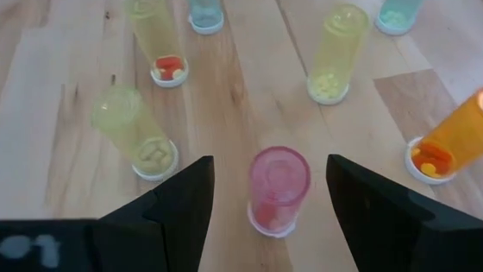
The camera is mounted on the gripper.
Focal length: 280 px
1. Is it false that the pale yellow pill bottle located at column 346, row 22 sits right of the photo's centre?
No
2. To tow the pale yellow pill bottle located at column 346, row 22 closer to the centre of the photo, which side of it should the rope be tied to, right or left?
Left
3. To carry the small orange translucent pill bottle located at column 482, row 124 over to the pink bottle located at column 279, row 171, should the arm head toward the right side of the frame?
No
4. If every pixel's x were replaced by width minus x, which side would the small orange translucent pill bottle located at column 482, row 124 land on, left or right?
Left
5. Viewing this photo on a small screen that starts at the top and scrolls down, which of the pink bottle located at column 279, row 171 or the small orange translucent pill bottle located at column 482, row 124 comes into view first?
The small orange translucent pill bottle
